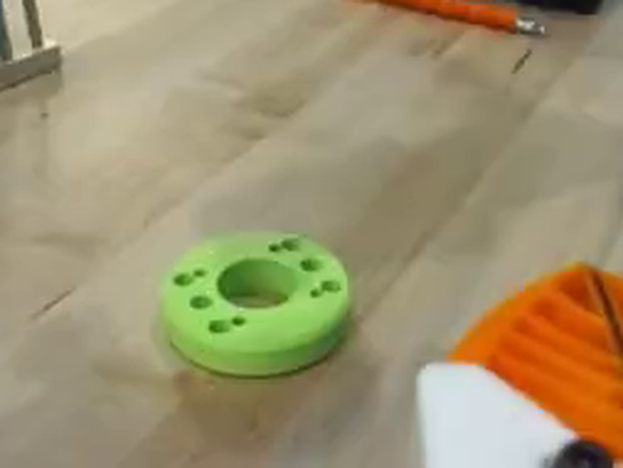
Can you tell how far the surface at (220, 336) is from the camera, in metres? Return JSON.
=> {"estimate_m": 0.395}
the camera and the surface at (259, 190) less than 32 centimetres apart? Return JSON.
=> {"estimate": false}
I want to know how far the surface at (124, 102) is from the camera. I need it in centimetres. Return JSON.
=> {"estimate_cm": 61.3}
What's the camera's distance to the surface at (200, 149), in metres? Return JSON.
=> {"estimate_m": 0.564}
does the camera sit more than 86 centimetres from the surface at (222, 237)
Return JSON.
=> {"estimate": false}
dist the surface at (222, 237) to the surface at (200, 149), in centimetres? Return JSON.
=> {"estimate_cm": 12.6}
